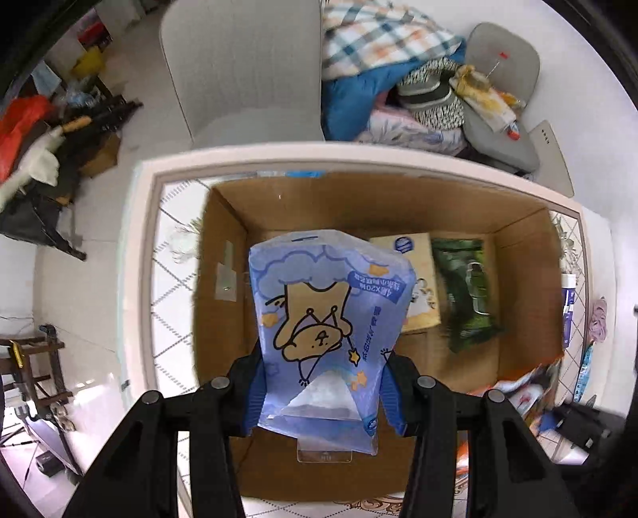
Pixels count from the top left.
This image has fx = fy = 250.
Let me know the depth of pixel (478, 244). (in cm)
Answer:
24.4
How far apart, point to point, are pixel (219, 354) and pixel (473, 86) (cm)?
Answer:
105.0
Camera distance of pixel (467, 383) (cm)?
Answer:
24.4
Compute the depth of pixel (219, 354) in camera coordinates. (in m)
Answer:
0.182
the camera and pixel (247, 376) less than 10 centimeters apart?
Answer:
yes
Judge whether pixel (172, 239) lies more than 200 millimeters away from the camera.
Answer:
yes
